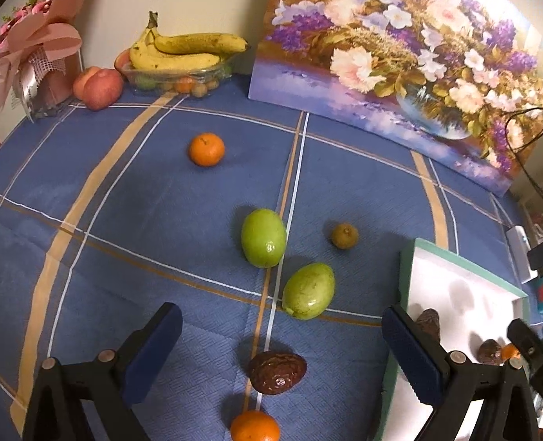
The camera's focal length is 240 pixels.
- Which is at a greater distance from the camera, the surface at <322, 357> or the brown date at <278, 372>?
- the surface at <322, 357>
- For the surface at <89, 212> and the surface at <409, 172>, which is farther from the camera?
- the surface at <409, 172>
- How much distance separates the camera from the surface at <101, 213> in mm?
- approximately 210 millimeters
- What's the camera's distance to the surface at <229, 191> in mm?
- approximately 248 millimeters
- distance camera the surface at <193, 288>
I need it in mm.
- approximately 190 millimeters
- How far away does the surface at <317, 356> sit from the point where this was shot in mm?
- approximately 175 millimeters
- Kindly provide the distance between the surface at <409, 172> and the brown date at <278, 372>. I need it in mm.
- approximately 326 millimeters
